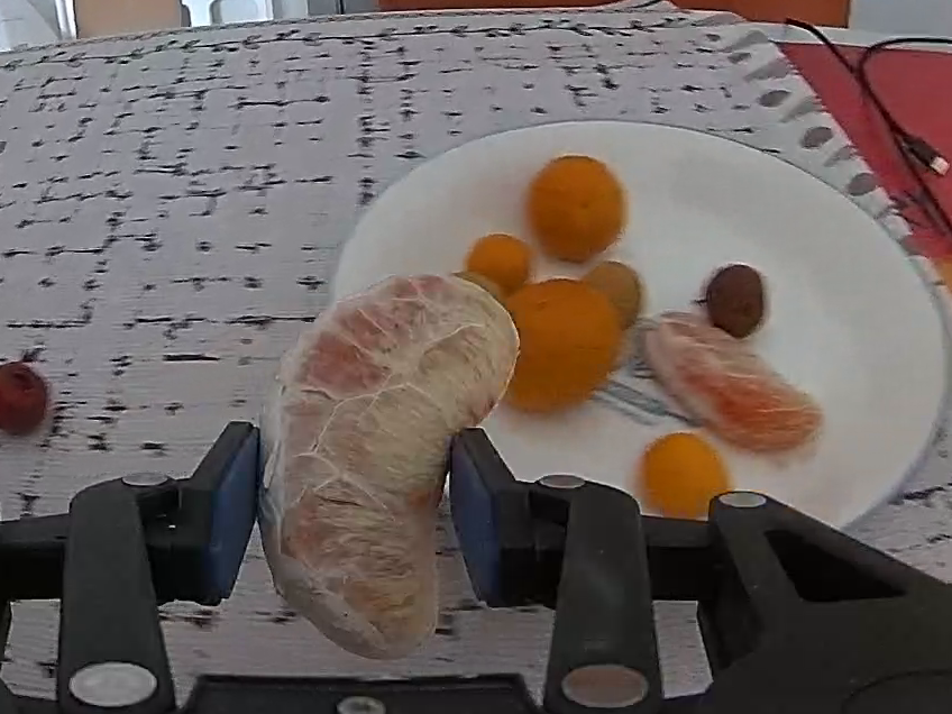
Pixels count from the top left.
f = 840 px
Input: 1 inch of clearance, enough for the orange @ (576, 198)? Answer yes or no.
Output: No
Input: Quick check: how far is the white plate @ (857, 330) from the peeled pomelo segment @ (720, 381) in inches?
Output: Approximately 2.5 inches
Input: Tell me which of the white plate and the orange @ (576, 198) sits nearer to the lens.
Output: The white plate
